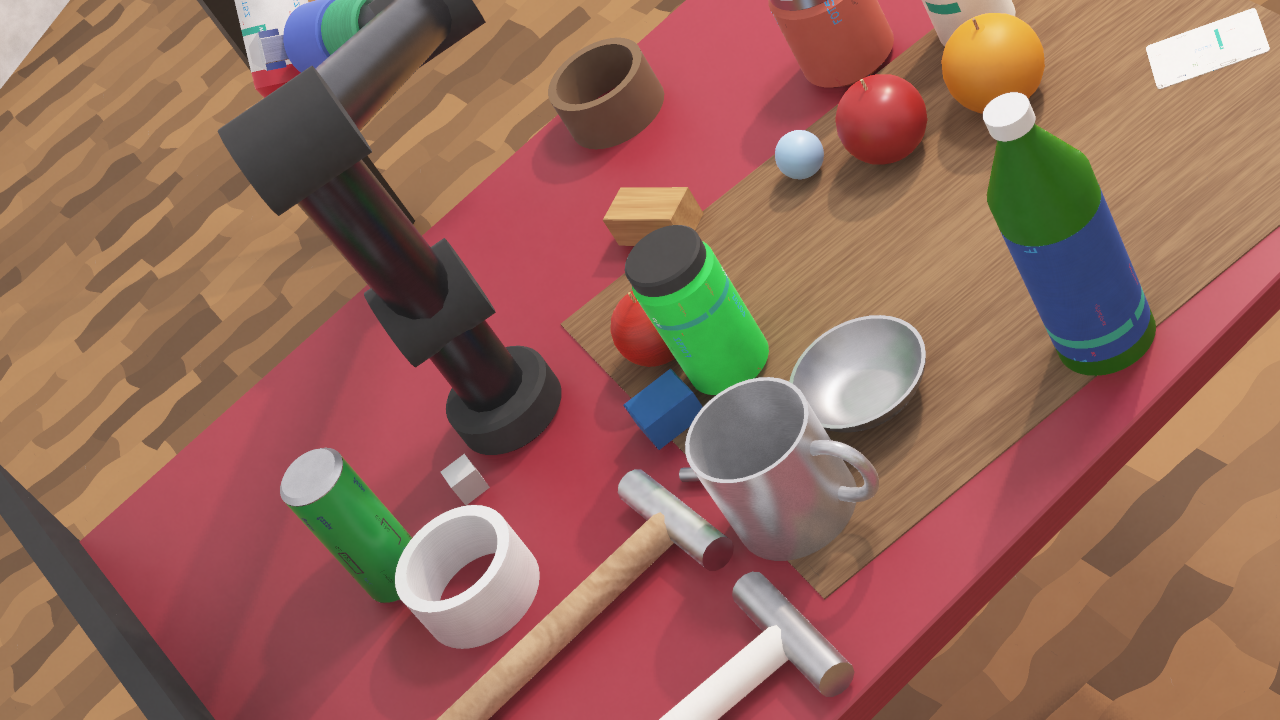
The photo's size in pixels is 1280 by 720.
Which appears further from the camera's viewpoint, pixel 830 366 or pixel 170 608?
pixel 170 608

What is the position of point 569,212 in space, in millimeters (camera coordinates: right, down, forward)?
(-61, -129, 1802)

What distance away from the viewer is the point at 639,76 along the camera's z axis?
5.953ft

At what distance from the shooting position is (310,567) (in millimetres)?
1647

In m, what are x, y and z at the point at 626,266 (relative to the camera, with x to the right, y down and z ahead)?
(-0.010, -0.068, 1.506)

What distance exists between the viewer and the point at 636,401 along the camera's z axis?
156.0 centimetres

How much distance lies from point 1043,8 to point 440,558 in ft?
2.183

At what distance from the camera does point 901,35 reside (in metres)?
1.759

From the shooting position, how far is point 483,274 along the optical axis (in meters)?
1.799

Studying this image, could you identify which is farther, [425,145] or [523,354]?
[425,145]

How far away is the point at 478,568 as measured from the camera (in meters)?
1.561

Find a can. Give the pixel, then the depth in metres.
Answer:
(347, 519), 1.509 metres

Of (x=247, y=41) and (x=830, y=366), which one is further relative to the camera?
(x=247, y=41)

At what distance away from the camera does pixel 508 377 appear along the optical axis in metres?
1.612

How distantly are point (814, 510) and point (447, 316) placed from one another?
32.7 centimetres

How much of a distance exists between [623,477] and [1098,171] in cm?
42.1

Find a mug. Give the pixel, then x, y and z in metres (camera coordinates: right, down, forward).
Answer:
(786,491), at (0.098, 0.088, 1.380)

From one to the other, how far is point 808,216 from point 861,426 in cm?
26.7

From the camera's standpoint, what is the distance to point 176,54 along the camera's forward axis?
12.115 feet
